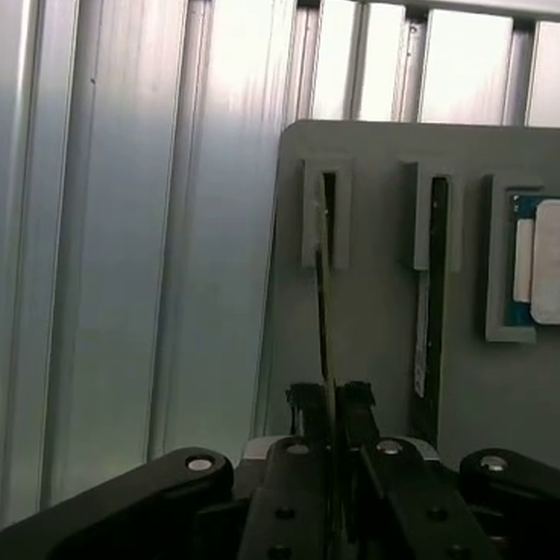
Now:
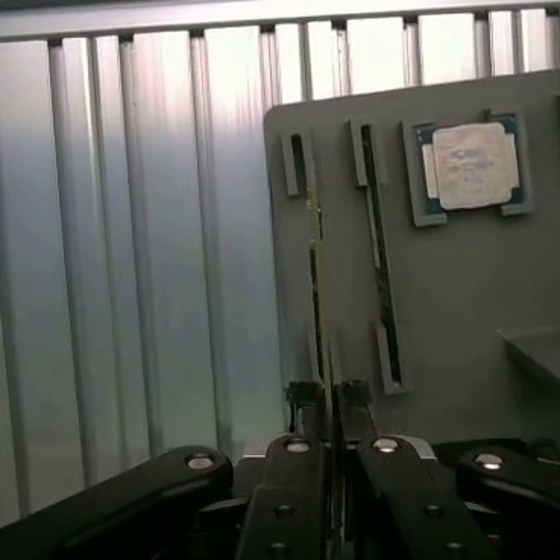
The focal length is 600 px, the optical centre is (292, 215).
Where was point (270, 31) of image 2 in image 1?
[313, 5]
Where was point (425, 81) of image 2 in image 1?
[532, 118]
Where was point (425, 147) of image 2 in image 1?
[522, 224]
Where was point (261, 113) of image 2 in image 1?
[280, 120]
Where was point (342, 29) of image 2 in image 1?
[419, 22]
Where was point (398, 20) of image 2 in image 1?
[506, 22]
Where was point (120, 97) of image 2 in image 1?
[71, 63]
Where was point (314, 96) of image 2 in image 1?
[363, 112]
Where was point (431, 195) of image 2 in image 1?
[519, 297]
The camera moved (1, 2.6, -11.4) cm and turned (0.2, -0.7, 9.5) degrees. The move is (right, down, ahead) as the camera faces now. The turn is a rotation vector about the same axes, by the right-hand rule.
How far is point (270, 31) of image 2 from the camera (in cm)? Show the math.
In image 1: (313, 5)
Lens distortion: small
Without the rotation = (313, 5) rotated by (-0.2, 0.7, -9.5) degrees = (286, 6)
Parallax in y = 6 - 31 = -25 px
Pixels from centre = 6 - 215 = -209 px
Depth = (focal length * move down - pixels from centre * move ahead) / parallax = (600 * 2.6 - (-209) * (-11.4)) / (-25) = (1560 - 2382.6) / (-25) = -822.6 / (-25) = 32.9 cm
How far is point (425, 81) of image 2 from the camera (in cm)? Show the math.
In image 1: (532, 118)
Lens distortion: small
Without the rotation = (532, 118) rotated by (-0.2, 0.7, -9.5) degrees = (521, 81)
Parallax in x = 521 - 425 = 96 px
Pixels from centre = 521 - 292 = 229 px
Depth = (focal length * move right - pixels from centre * move ahead) / parallax = (600 * 1 - 229 * (-11.4)) / 96 = (600 - (-2610.6)) / 96 = 3210.6 / 96 = 33.4 cm
